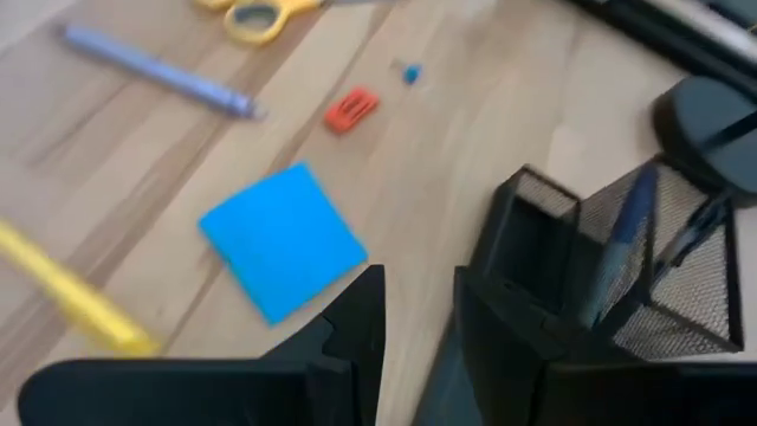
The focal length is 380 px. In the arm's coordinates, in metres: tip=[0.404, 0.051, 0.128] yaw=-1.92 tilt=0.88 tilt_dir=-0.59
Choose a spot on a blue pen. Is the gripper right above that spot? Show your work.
Blue pen: at (626, 225)
Where the gripper would land: (335, 349)
Offset right in the image ~ 0.156 m
Offset up in the image ~ 0.065 m
Image right, in the arm's axes = (cos(yaw), sin(yaw)) = (cos(-1.92), sin(-1.92)) = (-0.342, -0.940)
Image up, in the arm's axes = (-sin(yaw), cos(yaw)) = (0.940, -0.342)
Move = offset right * image right + offset up * image up = 0.156 * (-0.342, -0.940) + 0.065 * (0.940, -0.342) = (0.008, -0.169) m
Goal = tip + move = (0.404, 0.051) + (0.008, -0.169) = (0.412, -0.118) m
Length of the move = sqrt(0.008**2 + (-0.169)**2) = 0.169 m
Lined up (within 0.02 m)? 0.169 >= 0.02, so no
